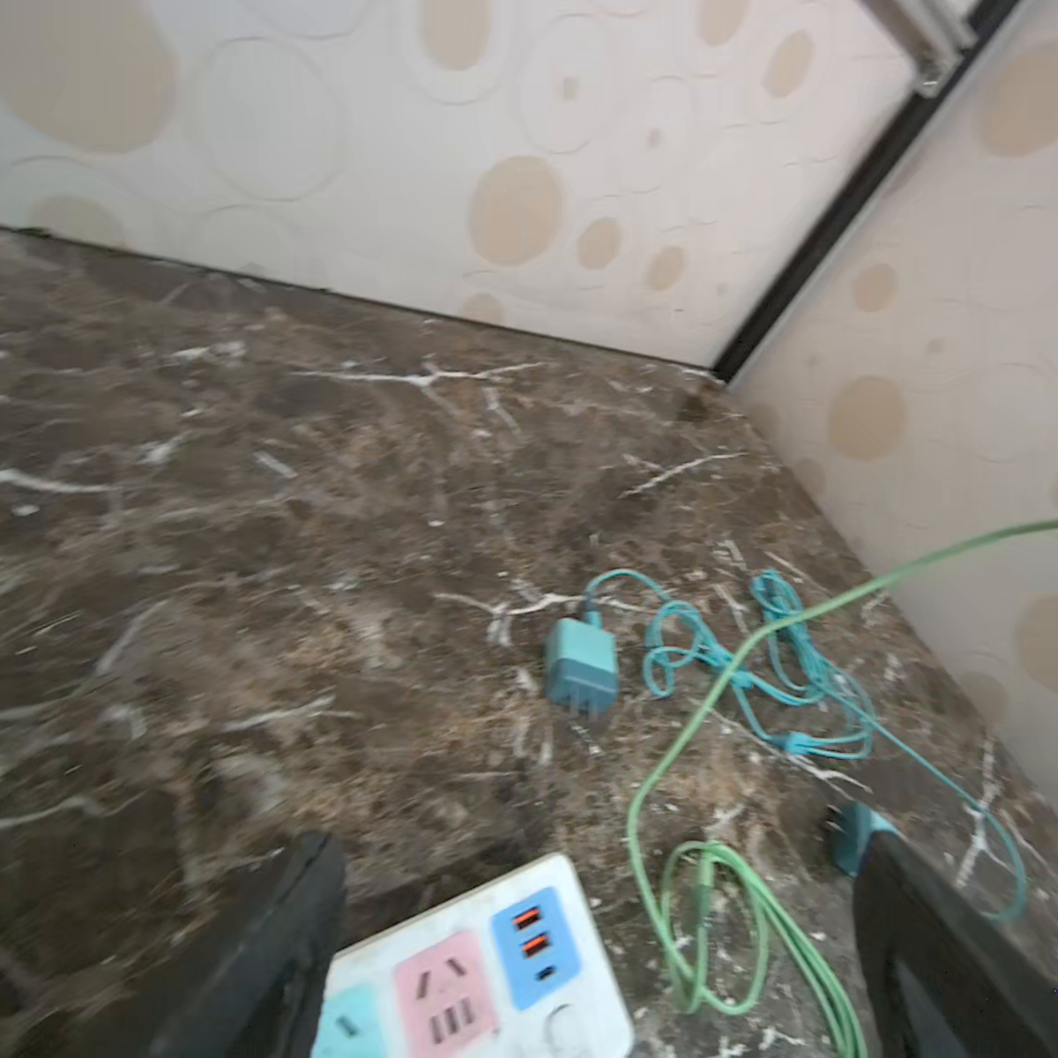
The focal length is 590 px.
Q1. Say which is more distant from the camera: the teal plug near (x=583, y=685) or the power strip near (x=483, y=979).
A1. The teal plug.

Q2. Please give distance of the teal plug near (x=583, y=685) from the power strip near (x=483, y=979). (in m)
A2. 0.151 m.

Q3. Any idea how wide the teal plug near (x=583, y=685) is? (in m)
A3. 0.045 m.

